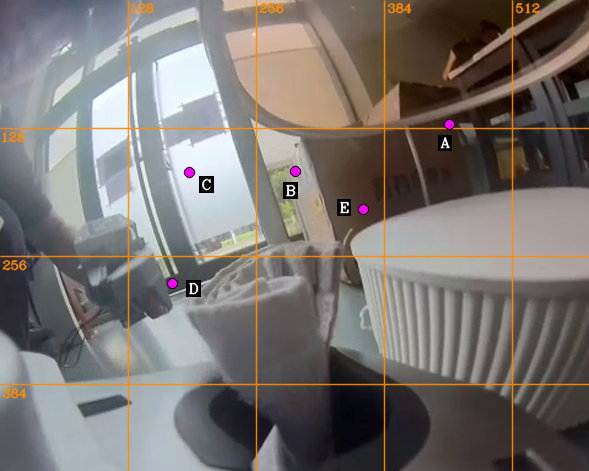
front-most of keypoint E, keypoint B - keypoint E
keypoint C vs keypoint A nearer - keypoint A
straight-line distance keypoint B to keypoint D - 1431 millimetres
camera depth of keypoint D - 1416 millimetres
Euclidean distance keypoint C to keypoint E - 1468 millimetres
